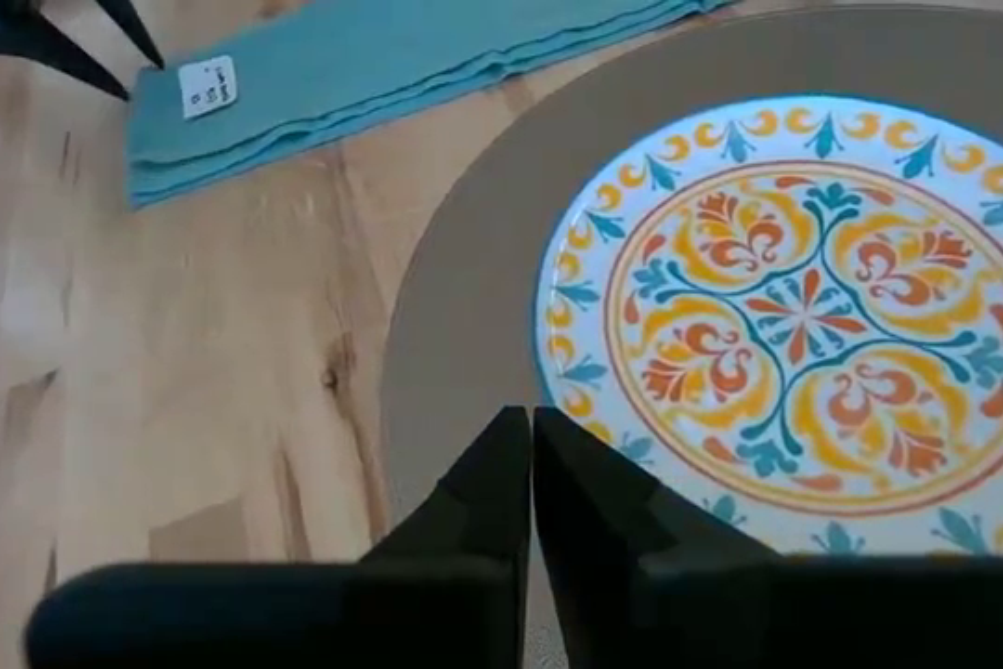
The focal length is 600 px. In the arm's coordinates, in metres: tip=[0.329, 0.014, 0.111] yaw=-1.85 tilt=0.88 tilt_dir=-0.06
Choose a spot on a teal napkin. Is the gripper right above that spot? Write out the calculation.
Teal napkin: at (350, 64)
Going straight down, the gripper lands at: (593, 541)
Gap right in the picture ~ -0.123 m
Gap up in the picture ~ 0.282 m
Picture right, in the arm's axes = (cos(yaw), sin(yaw)) = (cos(-1.85), sin(-1.85)) = (-0.276, -0.961)
Picture up, in the arm's axes = (-sin(yaw), cos(yaw)) = (0.961, -0.276)
Move = gap right * picture right + gap up * picture up = -0.123 * (-0.276, -0.961) + 0.282 * (0.961, -0.276) = (0.305, 0.040) m
New position = tip + move = (0.329, 0.014) + (0.305, 0.040) = (0.634, 0.054) m
Length of the move = sqrt(0.305**2 + 0.040**2) = 0.308 m
Lined up (within 0.02 m)? 0.308 >= 0.02, so no
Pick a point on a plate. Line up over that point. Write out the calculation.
Plate: at (803, 333)
Going straight down, the gripper lands at: (593, 541)
Gap right in the picture ~ 0.084 m
Gap up in the picture ~ 0.071 m
Picture right, in the arm's axes = (cos(yaw), sin(yaw)) = (cos(-1.85), sin(-1.85)) = (-0.276, -0.961)
Picture up, in the arm's axes = (-sin(yaw), cos(yaw)) = (0.961, -0.276)
Move = gap right * picture right + gap up * picture up = 0.084 * (-0.276, -0.961) + 0.071 * (0.961, -0.276) = (0.045, -0.100) m
New position = tip + move = (0.329, 0.014) + (0.045, -0.100) = (0.374, -0.086) m
Length of the move = sqrt(0.045**2 + (-0.100)**2) = 0.110 m
Lined up already (within 0.02 m)? 0.110 >= 0.02, so no
